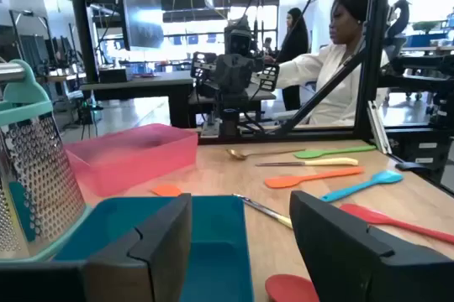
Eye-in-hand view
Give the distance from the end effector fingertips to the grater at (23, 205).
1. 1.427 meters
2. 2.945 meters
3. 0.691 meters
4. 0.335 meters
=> 4.
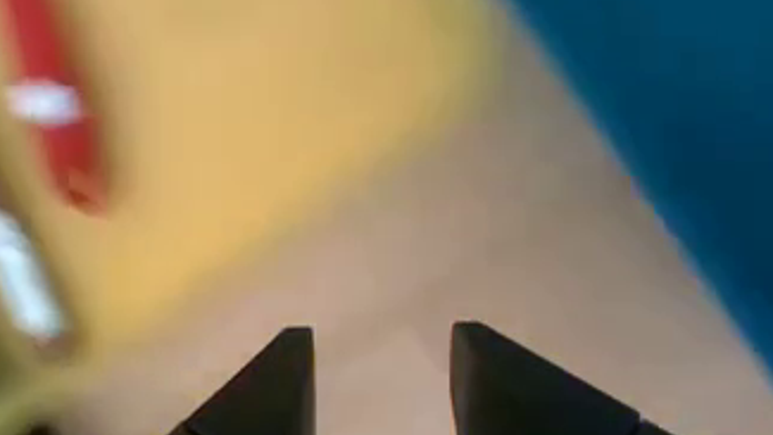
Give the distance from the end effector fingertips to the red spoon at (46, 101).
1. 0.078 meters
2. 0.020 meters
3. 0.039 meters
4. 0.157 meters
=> 4.
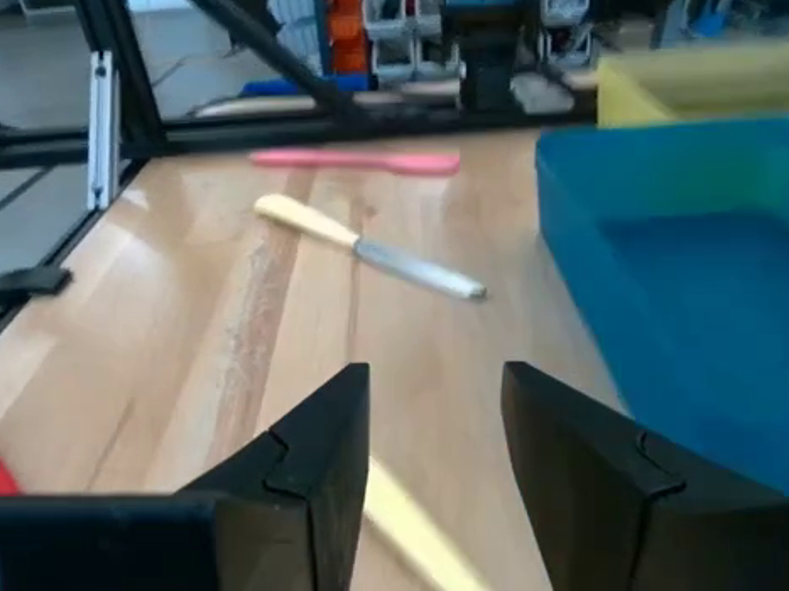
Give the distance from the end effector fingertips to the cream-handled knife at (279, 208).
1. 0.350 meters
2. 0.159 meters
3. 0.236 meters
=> 1.
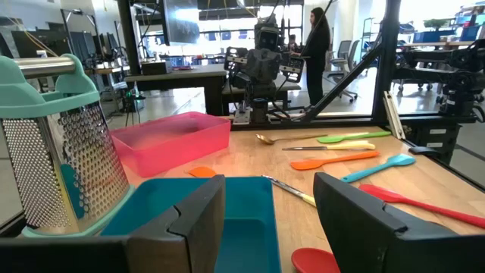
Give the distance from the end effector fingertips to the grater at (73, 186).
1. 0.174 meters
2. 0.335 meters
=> 2.
